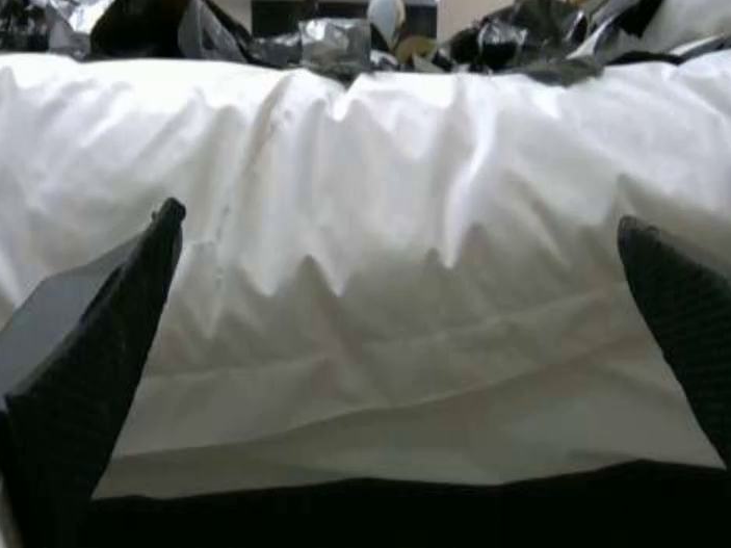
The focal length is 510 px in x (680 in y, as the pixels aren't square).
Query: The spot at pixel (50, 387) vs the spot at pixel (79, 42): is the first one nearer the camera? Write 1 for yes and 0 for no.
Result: 1
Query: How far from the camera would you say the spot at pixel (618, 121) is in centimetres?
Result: 29.3cm.
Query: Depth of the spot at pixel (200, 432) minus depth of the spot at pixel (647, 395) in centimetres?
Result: -4.5cm.
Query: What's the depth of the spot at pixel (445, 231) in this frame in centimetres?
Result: 26.9cm.
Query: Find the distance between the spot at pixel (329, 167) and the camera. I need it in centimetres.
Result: 28.2cm.
